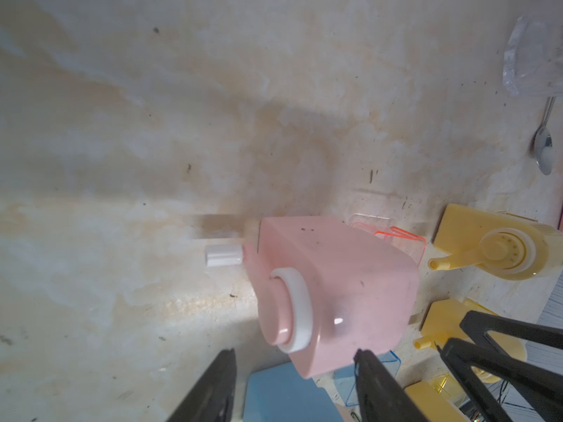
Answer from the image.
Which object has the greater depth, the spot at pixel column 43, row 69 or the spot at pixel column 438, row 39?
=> the spot at pixel column 438, row 39
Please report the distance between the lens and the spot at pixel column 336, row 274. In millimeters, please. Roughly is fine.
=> approximately 99 millimetres
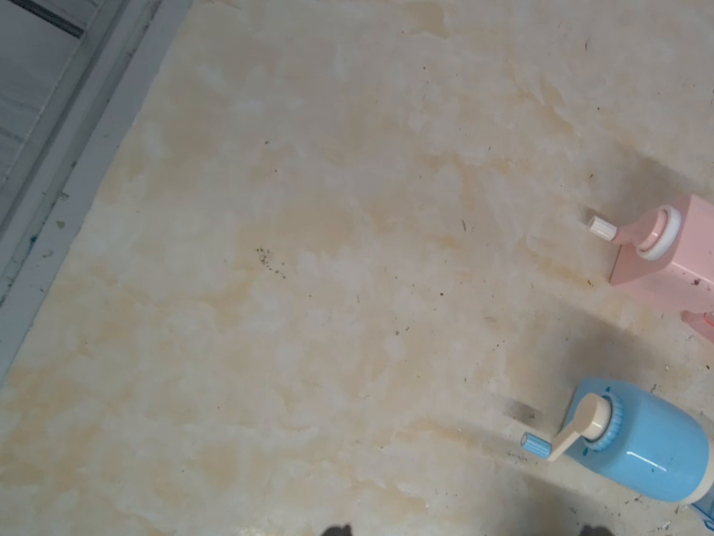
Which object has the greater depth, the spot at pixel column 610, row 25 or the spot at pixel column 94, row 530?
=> the spot at pixel column 610, row 25
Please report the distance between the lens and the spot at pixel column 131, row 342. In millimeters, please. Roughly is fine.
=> approximately 297 millimetres
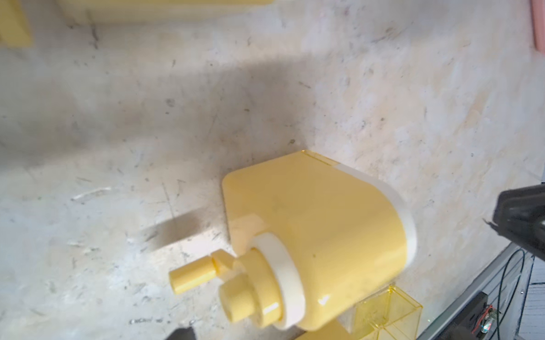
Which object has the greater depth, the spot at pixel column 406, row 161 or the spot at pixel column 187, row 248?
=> the spot at pixel column 406, row 161
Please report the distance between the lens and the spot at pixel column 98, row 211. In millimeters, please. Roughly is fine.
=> approximately 141 millimetres
